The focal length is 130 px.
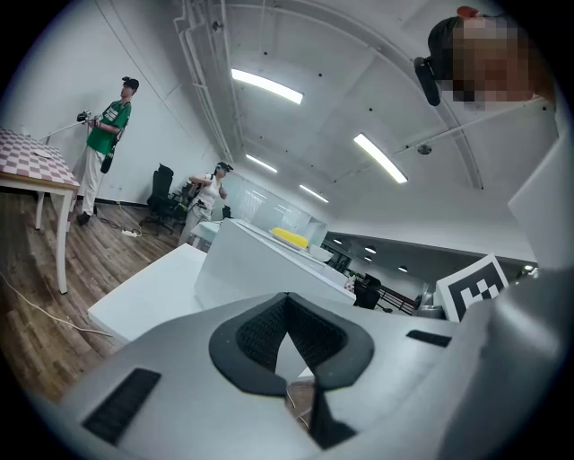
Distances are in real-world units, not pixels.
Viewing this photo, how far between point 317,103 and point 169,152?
3.508 meters

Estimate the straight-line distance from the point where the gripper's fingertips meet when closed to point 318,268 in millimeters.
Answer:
356

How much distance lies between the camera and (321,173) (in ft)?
15.926

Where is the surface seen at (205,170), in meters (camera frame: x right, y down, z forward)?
(-3.004, -2.176, 4.446)

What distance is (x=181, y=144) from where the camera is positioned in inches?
103.09

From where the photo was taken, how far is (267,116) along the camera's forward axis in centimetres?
314.8

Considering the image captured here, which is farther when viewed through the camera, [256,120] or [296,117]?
[256,120]

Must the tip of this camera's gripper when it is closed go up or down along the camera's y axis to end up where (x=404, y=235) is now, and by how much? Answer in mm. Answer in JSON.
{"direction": "down", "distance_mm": 128}

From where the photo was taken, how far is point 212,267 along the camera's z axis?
32.6 cm

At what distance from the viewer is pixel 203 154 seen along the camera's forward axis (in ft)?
12.379

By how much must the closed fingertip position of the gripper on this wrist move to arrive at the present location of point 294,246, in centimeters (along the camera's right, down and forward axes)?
(2.5, 1.5, 38.9)

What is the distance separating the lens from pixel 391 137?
1968mm

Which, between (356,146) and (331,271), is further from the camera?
(356,146)

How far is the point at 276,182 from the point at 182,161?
3.472 m

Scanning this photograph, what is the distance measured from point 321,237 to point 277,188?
2758 millimetres

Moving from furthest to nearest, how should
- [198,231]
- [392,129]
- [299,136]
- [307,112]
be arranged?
[299,136]
[307,112]
[392,129]
[198,231]

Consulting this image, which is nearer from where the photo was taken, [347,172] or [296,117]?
[296,117]

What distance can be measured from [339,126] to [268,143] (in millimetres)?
2847

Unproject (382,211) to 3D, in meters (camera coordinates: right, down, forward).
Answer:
(2.828, -0.484, 3.466)

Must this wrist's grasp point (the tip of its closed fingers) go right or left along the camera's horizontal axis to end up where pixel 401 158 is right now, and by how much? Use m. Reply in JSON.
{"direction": "right", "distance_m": 2.522}

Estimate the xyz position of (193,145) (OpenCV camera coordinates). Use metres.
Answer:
(-2.629, -2.362, 3.060)

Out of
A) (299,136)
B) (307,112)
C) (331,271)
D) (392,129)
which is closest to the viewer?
(331,271)

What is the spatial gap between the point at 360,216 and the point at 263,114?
4.358 m

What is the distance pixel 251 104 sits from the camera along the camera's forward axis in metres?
2.878

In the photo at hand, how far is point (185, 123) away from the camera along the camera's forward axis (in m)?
2.309

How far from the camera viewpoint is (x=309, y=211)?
552.8cm

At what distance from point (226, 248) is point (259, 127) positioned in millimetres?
4841
